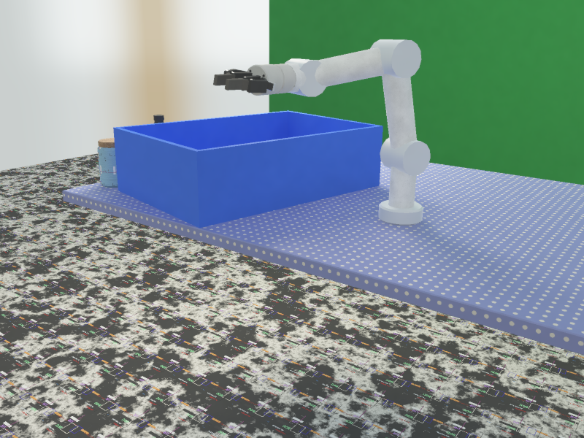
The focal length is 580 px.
### Range to the surface at <377, 155>? Roughly is fine.
Estimated at 1.6 metres.

### What's the length of the vector from the surface at <199, 139> to the surface at <420, 182>? Roughly is fine.
About 0.7 metres.

### How far is the surface at <420, 182> from me, looking through this camera? Roughly is fine.
Approximately 1.7 metres.

### What's the camera's distance to the surface at <306, 197>? Roughly is fine.
Estimated at 1.5 metres.

